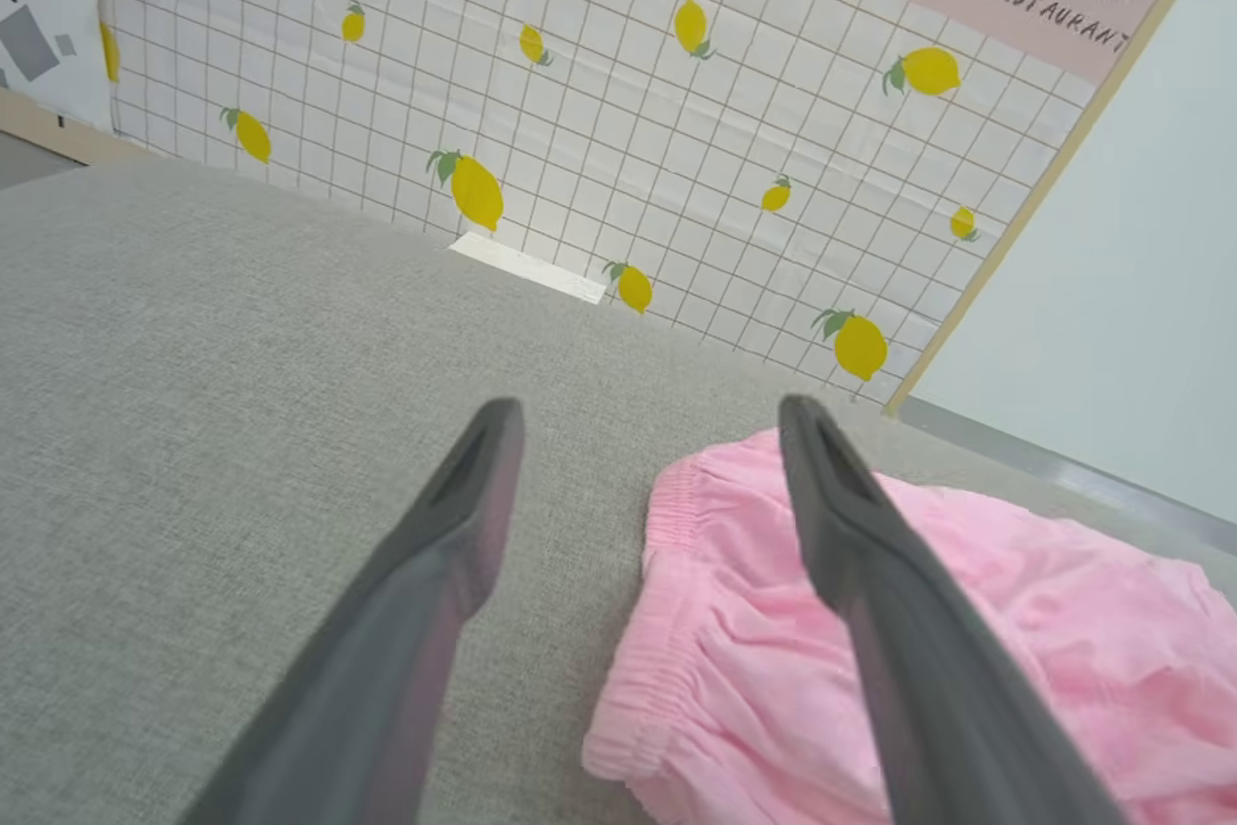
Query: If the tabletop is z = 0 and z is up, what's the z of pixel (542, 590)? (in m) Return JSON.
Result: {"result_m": 0.000}
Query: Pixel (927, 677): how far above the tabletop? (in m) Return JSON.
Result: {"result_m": 0.144}
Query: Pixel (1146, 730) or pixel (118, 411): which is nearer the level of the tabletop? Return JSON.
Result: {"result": "pixel (118, 411)"}
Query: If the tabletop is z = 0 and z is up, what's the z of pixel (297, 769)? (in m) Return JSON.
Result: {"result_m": 0.128}
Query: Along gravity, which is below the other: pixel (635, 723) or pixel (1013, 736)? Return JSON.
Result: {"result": "pixel (635, 723)"}
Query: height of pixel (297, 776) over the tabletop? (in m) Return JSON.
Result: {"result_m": 0.128}
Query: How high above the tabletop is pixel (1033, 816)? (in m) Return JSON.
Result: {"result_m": 0.147}
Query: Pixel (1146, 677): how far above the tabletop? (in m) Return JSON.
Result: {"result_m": 0.031}
